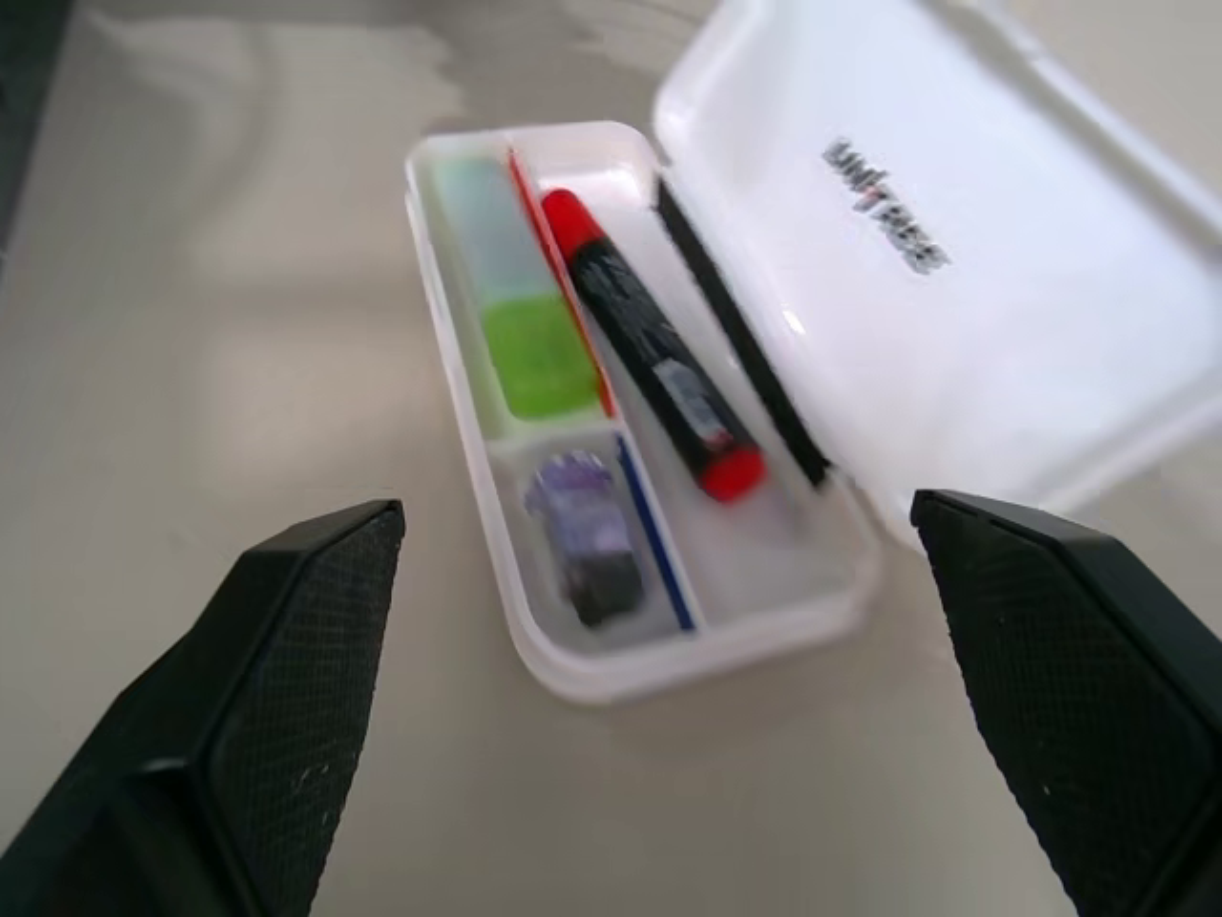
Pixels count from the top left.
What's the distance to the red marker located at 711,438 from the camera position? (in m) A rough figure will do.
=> Around 0.20 m.
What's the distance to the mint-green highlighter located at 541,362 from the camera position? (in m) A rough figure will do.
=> Around 0.22 m.
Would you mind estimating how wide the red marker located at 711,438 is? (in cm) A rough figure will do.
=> Around 2 cm.
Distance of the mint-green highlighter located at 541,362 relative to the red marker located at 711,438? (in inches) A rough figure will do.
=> Around 2 in.
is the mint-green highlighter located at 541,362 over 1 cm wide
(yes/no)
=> Yes.
